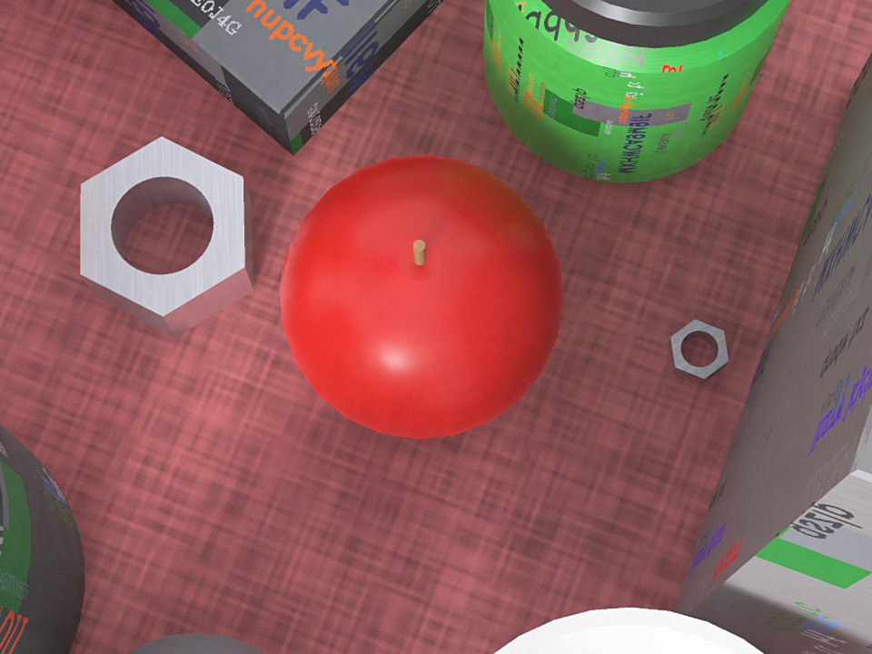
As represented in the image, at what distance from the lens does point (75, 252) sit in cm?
46.4

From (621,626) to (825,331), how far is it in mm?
65

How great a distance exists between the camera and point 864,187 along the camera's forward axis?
13.85 inches

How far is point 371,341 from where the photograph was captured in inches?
15.81

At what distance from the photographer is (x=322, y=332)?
1.336 feet

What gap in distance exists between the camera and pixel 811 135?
47.0 centimetres

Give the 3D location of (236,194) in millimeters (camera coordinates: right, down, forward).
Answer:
(-47, -31, 446)

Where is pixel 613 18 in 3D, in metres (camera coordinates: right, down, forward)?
(0.035, -0.062, 0.377)

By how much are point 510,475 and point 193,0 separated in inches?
5.36

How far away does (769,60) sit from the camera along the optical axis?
18.72 inches

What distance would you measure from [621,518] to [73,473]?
131mm

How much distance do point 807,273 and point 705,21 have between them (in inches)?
2.53

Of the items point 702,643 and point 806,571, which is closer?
point 806,571

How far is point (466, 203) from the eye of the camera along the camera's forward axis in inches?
16.06

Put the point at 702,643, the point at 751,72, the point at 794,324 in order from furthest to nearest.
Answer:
1. the point at 751,72
2. the point at 794,324
3. the point at 702,643

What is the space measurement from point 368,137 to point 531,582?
11.8cm

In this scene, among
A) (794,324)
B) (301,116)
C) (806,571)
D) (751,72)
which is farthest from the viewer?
(301,116)

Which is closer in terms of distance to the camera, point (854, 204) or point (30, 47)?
point (854, 204)

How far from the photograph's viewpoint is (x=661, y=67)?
393 mm

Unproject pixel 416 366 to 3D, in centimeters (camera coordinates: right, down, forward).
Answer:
(-0.4, 0.8, 40.2)

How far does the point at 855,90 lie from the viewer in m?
0.460
